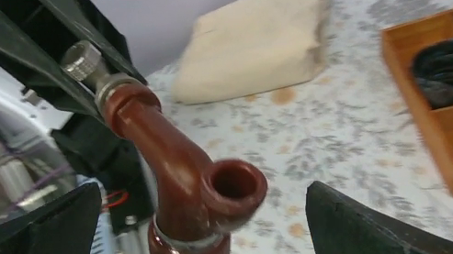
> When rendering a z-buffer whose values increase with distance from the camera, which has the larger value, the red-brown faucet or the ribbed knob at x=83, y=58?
the ribbed knob
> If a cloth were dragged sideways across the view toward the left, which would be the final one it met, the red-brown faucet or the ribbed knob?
the ribbed knob
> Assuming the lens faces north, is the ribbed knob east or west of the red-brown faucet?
west
